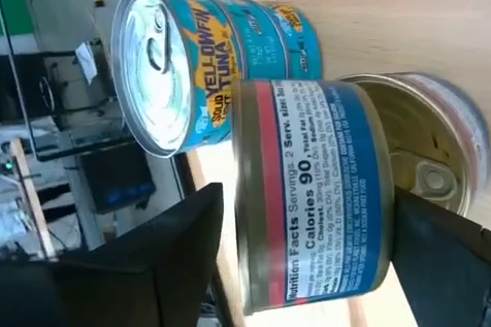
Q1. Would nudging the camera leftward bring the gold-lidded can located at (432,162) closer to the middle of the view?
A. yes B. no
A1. B.

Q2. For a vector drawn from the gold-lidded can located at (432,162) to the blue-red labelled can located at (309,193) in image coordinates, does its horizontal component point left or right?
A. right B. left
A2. B.

